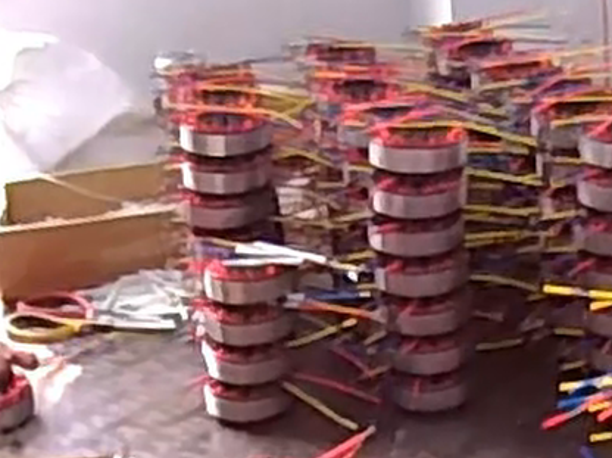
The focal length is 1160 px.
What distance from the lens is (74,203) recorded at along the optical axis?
1.60 metres

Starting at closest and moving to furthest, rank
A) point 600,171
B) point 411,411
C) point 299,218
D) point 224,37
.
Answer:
point 600,171 → point 411,411 → point 299,218 → point 224,37

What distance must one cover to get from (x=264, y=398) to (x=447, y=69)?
1.402 feet

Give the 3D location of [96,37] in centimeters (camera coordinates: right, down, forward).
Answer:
(-38.2, -34.9, 217.2)

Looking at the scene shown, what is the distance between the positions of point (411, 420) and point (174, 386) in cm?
27.2

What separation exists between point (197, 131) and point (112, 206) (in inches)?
20.26

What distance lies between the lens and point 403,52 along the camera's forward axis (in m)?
1.39

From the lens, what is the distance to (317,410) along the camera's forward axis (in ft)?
3.54

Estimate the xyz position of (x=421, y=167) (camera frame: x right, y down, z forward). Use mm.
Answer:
(101, -54, 1008)

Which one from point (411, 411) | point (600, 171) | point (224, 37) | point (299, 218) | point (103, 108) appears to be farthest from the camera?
point (224, 37)

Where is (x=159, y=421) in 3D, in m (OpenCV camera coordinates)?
(-0.141, 0.186, 1.124)

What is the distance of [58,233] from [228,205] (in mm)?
346

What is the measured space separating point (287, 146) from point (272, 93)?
0.09 metres

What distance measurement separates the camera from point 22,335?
51.88 inches

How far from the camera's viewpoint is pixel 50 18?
2.15m

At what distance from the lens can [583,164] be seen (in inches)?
38.63

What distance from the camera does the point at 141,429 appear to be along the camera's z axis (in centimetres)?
111.1

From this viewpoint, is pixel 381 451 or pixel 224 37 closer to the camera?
pixel 381 451

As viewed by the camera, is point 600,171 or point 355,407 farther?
point 355,407

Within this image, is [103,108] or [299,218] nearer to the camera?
[299,218]

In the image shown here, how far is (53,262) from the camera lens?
1.43 m

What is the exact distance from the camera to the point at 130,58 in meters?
2.20

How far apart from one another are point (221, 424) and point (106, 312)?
0.29 metres
